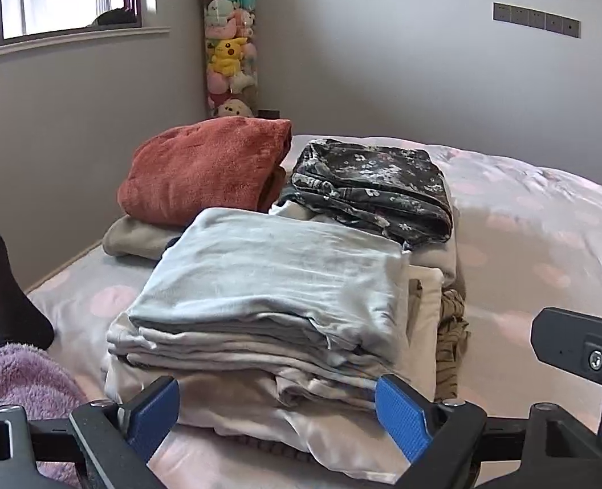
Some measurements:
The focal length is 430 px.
The depth at the folded pale-blue shirt seen at x=278, y=278 is 0.405 m.
The distance from the camera to the bed seen at x=592, y=244 is 0.761 m.
From the viewpoint of this photo, pixel x=544, y=395 is 0.420 m away.
Pixel x=416, y=123 is at a depth of 2.016 m.
The vector from the folded pale-blue shirt seen at x=278, y=278 to the bed seen at x=592, y=244 has a length of 0.740 m.
Measured from the camera, the closer of pixel x=377, y=49 and pixel x=138, y=474 is pixel x=138, y=474.
